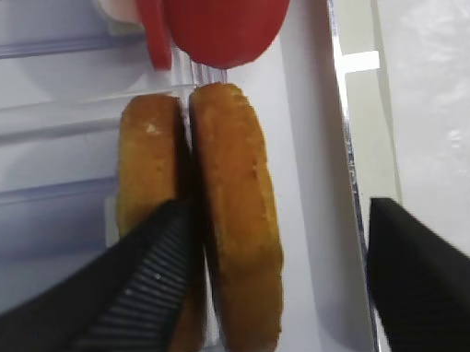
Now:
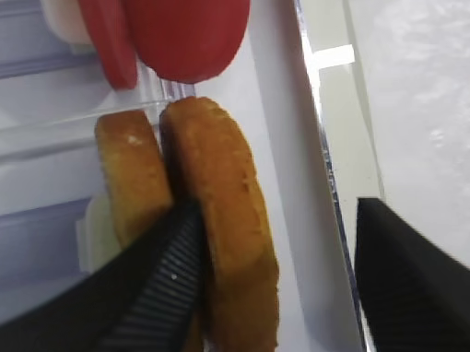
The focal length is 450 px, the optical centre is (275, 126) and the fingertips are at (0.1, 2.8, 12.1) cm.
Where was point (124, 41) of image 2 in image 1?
[163, 23]
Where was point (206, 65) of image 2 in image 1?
[241, 51]
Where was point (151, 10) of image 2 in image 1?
out of view
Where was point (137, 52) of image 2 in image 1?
[172, 36]
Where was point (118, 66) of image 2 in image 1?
[162, 46]
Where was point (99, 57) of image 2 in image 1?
[144, 36]
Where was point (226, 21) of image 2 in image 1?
[267, 9]
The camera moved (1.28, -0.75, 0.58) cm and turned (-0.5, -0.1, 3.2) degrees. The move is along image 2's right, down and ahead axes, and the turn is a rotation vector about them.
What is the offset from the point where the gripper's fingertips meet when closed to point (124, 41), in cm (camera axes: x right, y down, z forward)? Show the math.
Same point in image 1: (163, 23)
Lens distortion: small
Corrected for the turn = (163, 23) rotated by (0.5, 0.1, -3.2) degrees = (158, 25)
Shift in x = 158 - 124 = 34 px
Pixels from centre = 158 - 275 = -117 px
Depth = (focal length * move right - pixels from centre * move ahead) / shift = (450 * 1.28 - (-117) * 0.58) / 34 = (576 - (-67.86)) / 34 = 643.86 / 34 = 18.9 cm
Right of the camera = (x - centre x) * depth / focal length = (124 - 275) * 18.9 / 450 = -6.3 cm
Down from the camera = (y - centre y) * depth / focal length = (41 - 126) * 18.9 / 450 = -3.6 cm
From the fingertips = (right, down, depth) - fingertips = (-6.3, -3.6, 18.9) - (0.1, 2.8, 12.1) = (-6.4, -6.4, 6.8) cm
Between the fingers? no
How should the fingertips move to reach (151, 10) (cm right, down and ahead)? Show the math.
Same point in image 1: out of view, so can't triangulate
Depth by eye ≈ 19.1 cm
Right of the camera = (x - centre x) * depth / focal length = (151 - 275) * 19.1 / 450 = -5.3 cm
Down from the camera = (y - centre y) * depth / focal length = (10 - 126) * 19.1 / 450 = -4.9 cm
From the fingertips = (right, down, depth) - fingertips = (-5.3, -4.9, 19.1) - (0.1, 2.8, 12.1) = (-5.4, -7.7, 7.0) cm
Between the fingers? no
